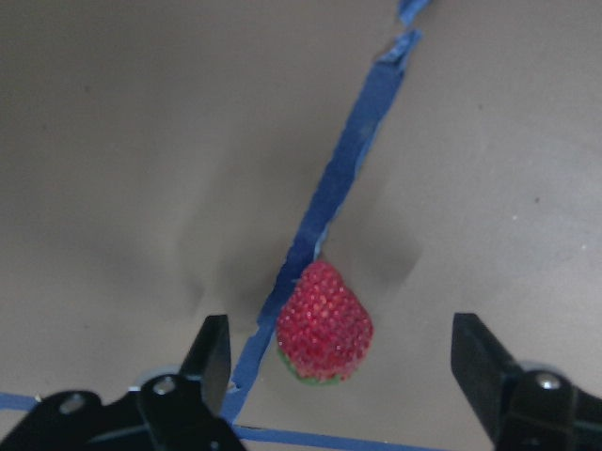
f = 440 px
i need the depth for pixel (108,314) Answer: 148 millimetres
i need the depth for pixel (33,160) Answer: 116 millimetres
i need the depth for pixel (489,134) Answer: 126 millimetres
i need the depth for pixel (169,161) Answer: 120 millimetres
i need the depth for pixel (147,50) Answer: 105 millimetres
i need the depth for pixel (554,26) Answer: 112 millimetres
